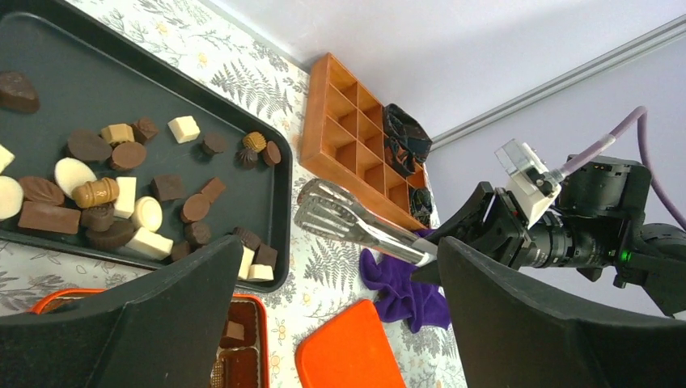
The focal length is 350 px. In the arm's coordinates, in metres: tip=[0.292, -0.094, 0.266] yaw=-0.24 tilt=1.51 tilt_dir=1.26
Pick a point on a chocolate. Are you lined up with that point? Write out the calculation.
Chocolate: at (41, 190)
Where the gripper would land, going straight down: (114, 334)
Error right in the picture ≈ -0.093 m
Error up in the picture ≈ 0.091 m
Picture right, in the arm's axes = (cos(yaw), sin(yaw)) = (cos(-0.24), sin(-0.24)) = (0.971, -0.238)
Picture up, in the arm's axes = (-sin(yaw), cos(yaw)) = (0.238, 0.971)
Move = error right * picture right + error up * picture up = -0.093 * (0.971, -0.238) + 0.091 * (0.238, 0.971) = (-0.069, 0.110) m
Target = tip + move = (0.292, -0.094) + (-0.069, 0.110) = (0.223, 0.016) m
Length of the move = sqrt((-0.069)^2 + 0.110^2) = 0.130 m
Lined up (within 0.02 m)? 0.130 >= 0.02, so no
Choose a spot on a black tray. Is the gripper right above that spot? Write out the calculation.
Black tray: at (103, 84)
Where the gripper would land, going straight down: (114, 334)
Error right in the picture ≈ -0.095 m
Error up in the picture ≈ 0.232 m
Picture right, in the arm's axes = (cos(yaw), sin(yaw)) = (cos(-0.24), sin(-0.24)) = (0.971, -0.238)
Picture up, in the arm's axes = (-sin(yaw), cos(yaw)) = (0.238, 0.971)
Move = error right * picture right + error up * picture up = -0.095 * (0.971, -0.238) + 0.232 * (0.238, 0.971) = (-0.037, 0.248) m
Target = tip + move = (0.292, -0.094) + (-0.037, 0.248) = (0.255, 0.154) m
Length of the move = sqrt((-0.037)^2 + 0.248^2) = 0.251 m
Lined up (within 0.02 m)? 0.251 >= 0.02, so no
